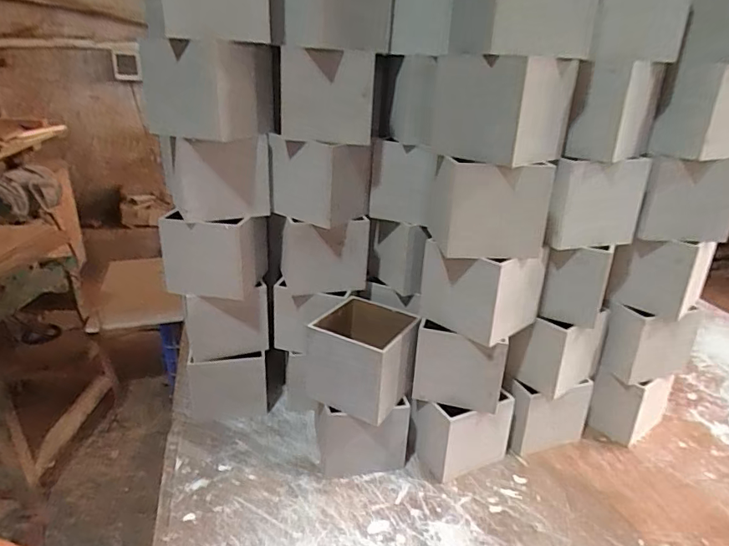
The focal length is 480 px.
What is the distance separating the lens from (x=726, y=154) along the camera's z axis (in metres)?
0.59

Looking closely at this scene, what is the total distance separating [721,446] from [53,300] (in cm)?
174.7

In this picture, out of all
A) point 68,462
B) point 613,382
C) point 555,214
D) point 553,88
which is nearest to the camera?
point 553,88

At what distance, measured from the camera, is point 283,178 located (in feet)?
2.15

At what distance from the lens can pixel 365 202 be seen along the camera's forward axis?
68.2 centimetres

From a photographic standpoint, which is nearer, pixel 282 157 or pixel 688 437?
pixel 282 157

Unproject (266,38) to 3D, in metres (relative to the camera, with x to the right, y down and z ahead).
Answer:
(-0.115, -0.275, 0.568)

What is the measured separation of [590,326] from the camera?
62.9cm

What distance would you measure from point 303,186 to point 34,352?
1773 millimetres

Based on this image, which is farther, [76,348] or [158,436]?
[76,348]

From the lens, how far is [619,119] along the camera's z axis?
56.0 cm

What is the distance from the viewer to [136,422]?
173.0cm

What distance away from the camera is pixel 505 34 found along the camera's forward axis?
53.1cm

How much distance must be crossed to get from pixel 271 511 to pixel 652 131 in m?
0.68

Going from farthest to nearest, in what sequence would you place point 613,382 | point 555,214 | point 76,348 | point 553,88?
point 76,348, point 613,382, point 555,214, point 553,88

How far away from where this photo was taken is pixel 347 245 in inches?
27.02

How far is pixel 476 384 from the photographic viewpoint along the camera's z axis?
62.6cm

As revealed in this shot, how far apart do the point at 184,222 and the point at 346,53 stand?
11.64 inches

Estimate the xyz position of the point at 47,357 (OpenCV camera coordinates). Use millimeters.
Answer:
(-1248, 334, 1905)

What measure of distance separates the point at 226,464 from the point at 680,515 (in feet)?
1.99

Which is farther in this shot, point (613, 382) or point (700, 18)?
point (613, 382)

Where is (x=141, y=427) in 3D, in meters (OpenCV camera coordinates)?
(-0.787, 0.545, 1.710)

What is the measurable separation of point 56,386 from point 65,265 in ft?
2.06
